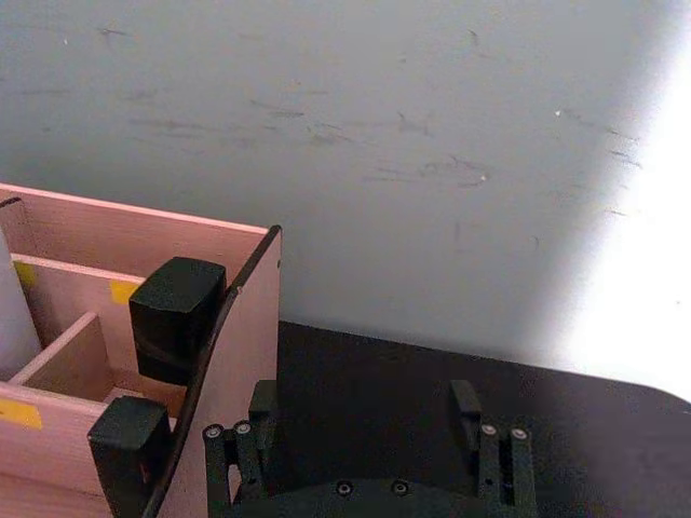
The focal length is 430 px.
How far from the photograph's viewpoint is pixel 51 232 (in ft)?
0.881

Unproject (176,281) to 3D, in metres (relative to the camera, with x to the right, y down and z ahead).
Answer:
(-0.069, 0.009, 0.175)

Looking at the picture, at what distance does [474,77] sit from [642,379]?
12.18 inches

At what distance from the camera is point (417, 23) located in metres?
0.267

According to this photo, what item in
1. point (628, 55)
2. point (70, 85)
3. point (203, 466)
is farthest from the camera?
point (70, 85)

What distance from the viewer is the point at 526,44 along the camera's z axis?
0.868 feet

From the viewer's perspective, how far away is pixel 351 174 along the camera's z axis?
1.063ft

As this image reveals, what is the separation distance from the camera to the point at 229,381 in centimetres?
19.8

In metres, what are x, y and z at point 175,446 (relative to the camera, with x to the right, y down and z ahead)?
(-0.061, 0.068, 0.153)

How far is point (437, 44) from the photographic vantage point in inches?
10.70

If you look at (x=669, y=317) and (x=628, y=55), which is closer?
(x=628, y=55)

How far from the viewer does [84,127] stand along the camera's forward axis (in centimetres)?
33.5

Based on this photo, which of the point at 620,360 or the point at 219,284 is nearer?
the point at 219,284

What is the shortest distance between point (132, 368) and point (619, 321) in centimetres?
36.9

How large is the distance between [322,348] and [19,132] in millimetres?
307

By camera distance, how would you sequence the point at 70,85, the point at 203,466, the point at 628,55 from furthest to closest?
1. the point at 70,85
2. the point at 628,55
3. the point at 203,466

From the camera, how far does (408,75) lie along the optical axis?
28.3 cm

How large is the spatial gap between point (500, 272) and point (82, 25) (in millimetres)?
362

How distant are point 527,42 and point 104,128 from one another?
1.029ft

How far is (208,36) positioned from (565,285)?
0.329 meters

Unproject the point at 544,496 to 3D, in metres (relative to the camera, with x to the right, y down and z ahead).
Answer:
(0.129, 0.152, 0.269)

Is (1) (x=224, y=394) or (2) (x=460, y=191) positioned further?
(2) (x=460, y=191)

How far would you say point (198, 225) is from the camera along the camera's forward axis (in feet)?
0.810
